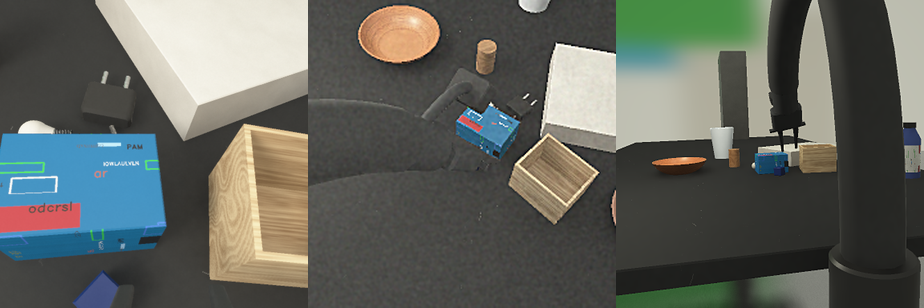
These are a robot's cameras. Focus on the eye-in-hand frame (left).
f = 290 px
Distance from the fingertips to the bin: 148 mm.
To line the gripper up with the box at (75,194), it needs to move 49 mm to the left.
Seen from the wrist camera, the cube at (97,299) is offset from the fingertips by 39 mm to the left.
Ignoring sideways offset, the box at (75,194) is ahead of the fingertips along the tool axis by 34 mm.
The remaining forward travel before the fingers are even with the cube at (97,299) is 29 mm.
